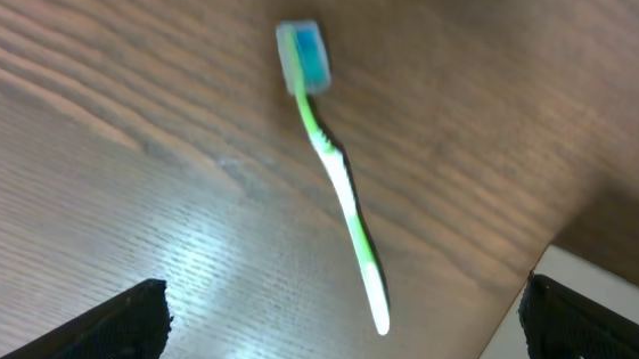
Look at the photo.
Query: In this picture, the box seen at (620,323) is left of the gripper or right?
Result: right
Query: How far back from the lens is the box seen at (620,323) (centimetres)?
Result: 6.7 cm
